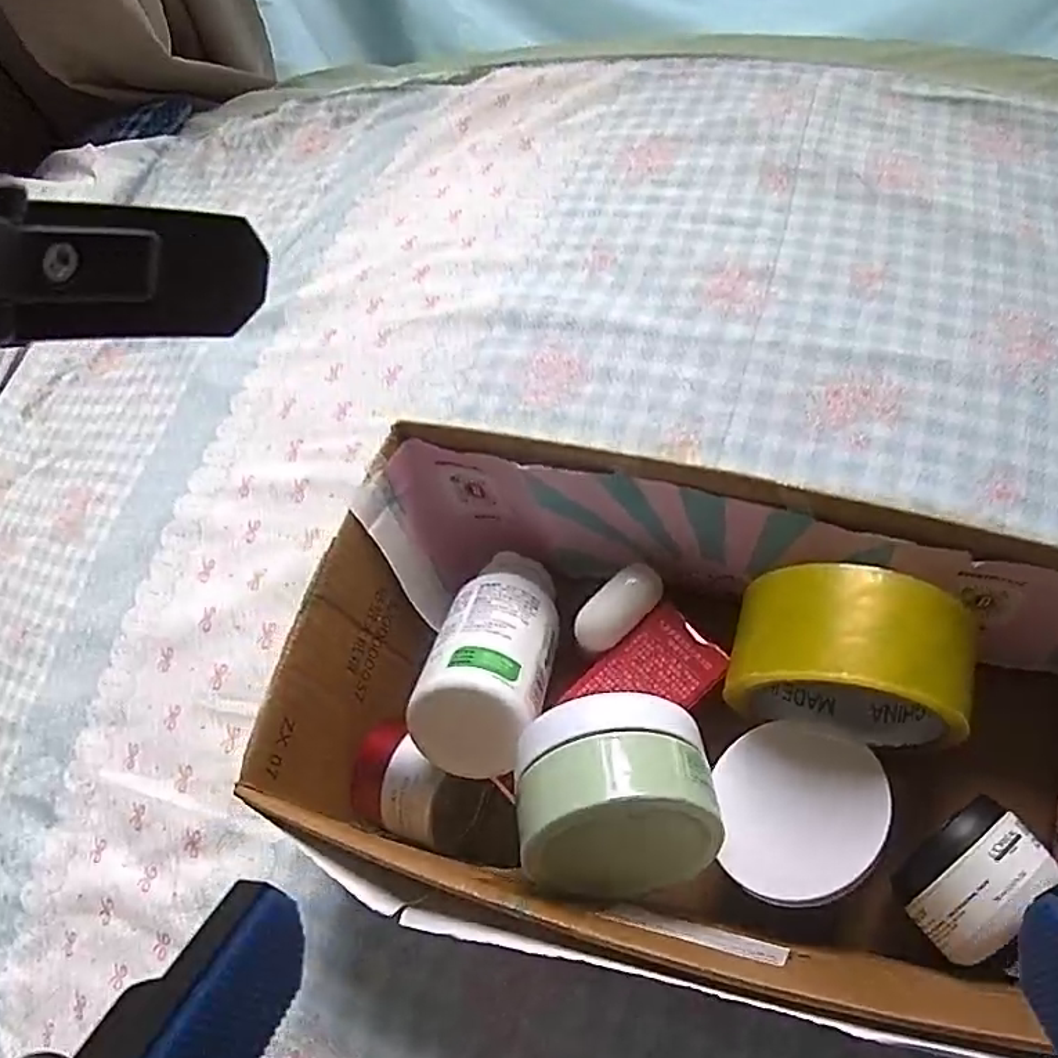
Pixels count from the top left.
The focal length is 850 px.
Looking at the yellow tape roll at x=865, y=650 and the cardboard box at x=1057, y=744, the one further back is the cardboard box.
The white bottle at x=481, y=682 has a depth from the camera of 11.7 inches.
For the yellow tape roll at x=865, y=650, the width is 3.4 inches.
